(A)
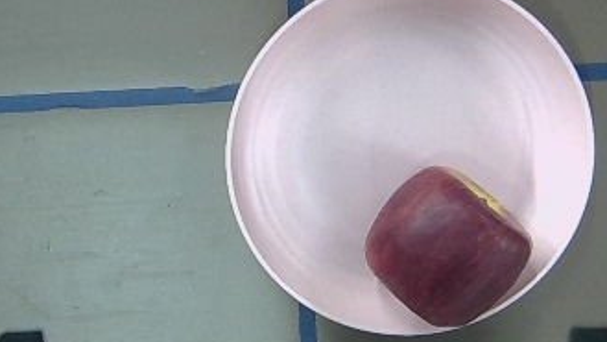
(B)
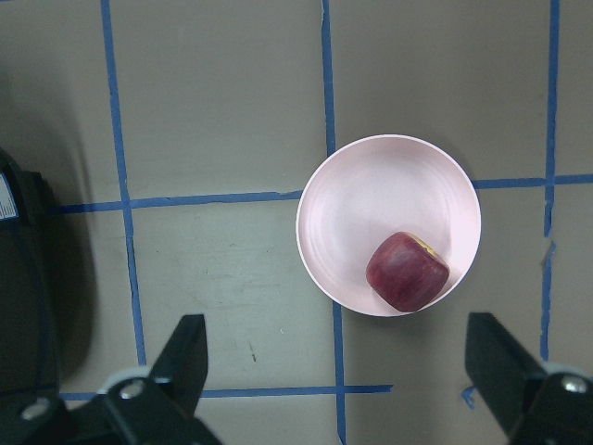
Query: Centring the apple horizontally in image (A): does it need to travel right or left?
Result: Left.
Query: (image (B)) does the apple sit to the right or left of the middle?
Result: Right.
